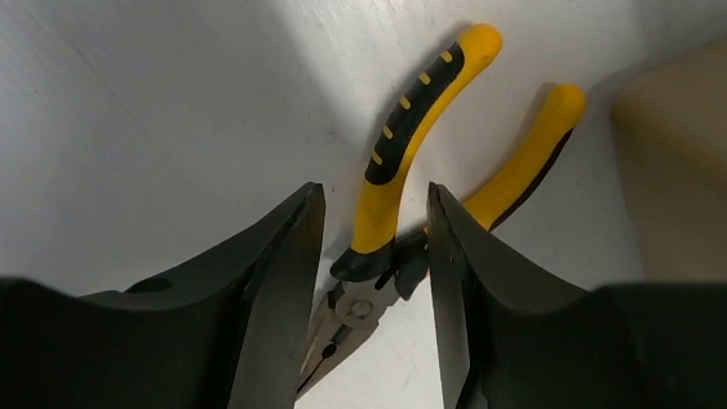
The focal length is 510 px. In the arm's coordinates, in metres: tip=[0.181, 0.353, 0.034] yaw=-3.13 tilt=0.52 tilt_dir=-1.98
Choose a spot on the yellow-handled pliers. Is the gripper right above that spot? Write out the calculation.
Yellow-handled pliers: at (382, 267)
Where the gripper would land: (368, 180)
Offset right in the picture: about 0.006 m
Offset up in the picture: about -0.036 m
Picture right, in the arm's axes = (cos(yaw), sin(yaw)) = (cos(-3.13), sin(-3.13)) = (-1.000, -0.012)
Picture up, in the arm's axes = (-sin(yaw), cos(yaw)) = (0.012, -1.000)
Move = offset right * picture right + offset up * picture up = 0.006 * (-1.000, -0.012) + (-0.036) * (0.012, -1.000) = (-0.006, 0.036) m
New position = tip + move = (0.181, 0.353) + (-0.006, 0.036) = (0.175, 0.389) m
Distance to move = sqrt((-0.006)^2 + 0.036^2) = 0.036 m
Lined up (within 0.02 m)? 0.036 >= 0.02, so no
